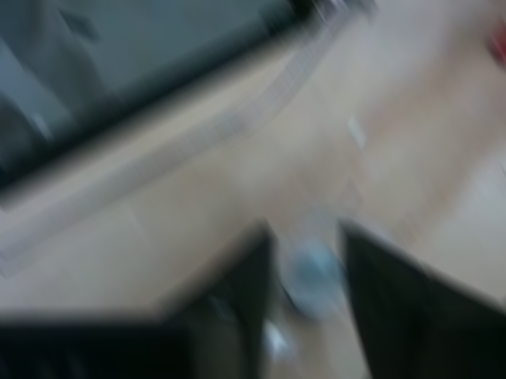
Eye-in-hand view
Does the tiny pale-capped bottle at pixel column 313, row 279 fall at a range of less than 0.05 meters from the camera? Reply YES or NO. NO
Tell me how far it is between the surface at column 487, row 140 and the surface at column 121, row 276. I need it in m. 0.202
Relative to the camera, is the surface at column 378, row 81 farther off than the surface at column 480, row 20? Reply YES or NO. NO
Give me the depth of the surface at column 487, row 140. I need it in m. 0.184
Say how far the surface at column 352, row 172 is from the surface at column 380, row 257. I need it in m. 0.096
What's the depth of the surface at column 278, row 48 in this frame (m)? 0.220
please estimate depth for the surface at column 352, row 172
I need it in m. 0.173
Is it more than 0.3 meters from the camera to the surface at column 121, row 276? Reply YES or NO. NO
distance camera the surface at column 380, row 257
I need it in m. 0.082
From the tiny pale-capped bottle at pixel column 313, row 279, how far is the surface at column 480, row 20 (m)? 0.248
